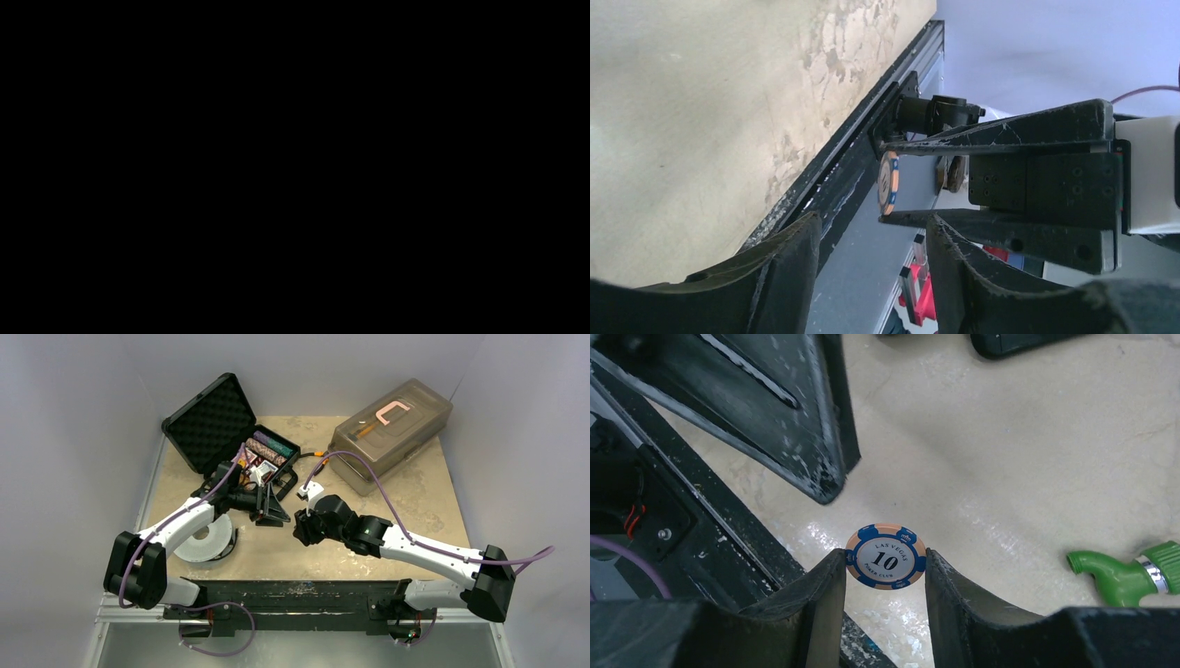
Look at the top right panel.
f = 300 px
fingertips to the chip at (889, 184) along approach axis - 0.028 m
